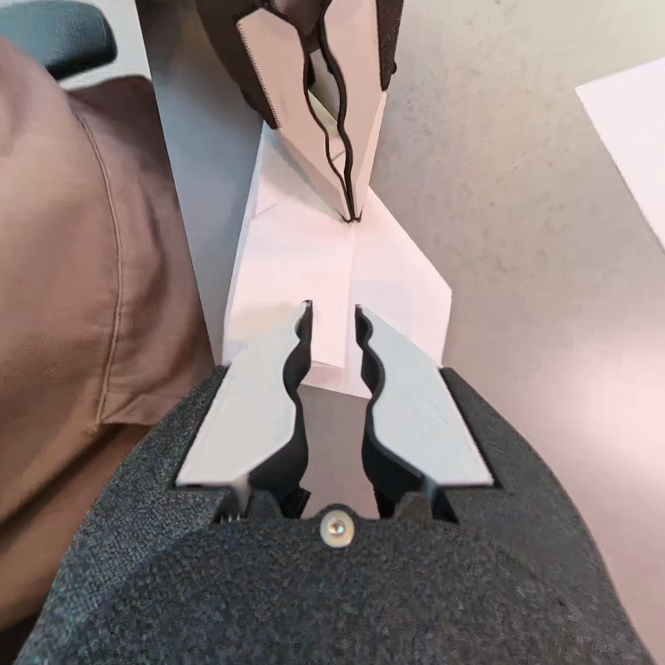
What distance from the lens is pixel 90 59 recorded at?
0.31 metres

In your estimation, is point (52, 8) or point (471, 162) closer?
point (471, 162)

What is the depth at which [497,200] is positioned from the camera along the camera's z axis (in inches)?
7.82

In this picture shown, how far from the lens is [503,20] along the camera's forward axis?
8.74 inches

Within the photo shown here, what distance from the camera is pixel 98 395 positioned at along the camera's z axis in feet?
0.61

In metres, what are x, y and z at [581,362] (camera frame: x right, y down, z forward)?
(0.153, 0.019, 0.178)

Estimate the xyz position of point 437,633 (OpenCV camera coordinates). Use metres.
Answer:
(0.015, 0.042, 0.039)

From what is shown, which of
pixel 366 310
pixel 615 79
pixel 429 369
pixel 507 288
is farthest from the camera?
pixel 615 79

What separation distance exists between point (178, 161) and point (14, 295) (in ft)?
0.42

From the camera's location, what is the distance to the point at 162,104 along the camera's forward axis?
0.22 m

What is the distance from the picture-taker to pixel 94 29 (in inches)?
12.38

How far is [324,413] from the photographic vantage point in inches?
7.04

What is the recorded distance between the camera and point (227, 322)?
0.19 metres

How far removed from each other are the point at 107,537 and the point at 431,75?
0.30 meters

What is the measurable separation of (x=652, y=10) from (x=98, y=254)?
1.397 feet

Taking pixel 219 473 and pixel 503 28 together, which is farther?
pixel 503 28

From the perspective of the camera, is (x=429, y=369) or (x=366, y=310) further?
(x=366, y=310)

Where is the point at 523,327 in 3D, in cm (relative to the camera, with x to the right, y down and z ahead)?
(12.0, -0.3, 18.3)

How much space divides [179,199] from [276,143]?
0.254 ft

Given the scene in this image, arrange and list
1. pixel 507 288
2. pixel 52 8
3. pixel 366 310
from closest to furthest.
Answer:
pixel 366 310, pixel 507 288, pixel 52 8

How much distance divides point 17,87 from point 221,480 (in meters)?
0.27

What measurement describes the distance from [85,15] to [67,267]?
0.34m

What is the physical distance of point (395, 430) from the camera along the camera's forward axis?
0.07 m
